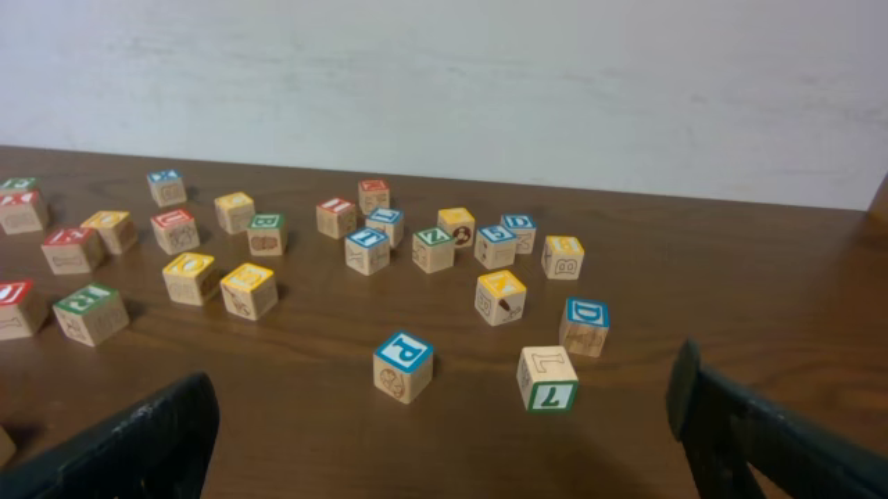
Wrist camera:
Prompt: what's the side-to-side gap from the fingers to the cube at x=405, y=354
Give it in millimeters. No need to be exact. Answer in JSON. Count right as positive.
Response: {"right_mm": -23}

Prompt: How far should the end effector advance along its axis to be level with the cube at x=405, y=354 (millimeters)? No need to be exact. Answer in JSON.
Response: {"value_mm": 166}

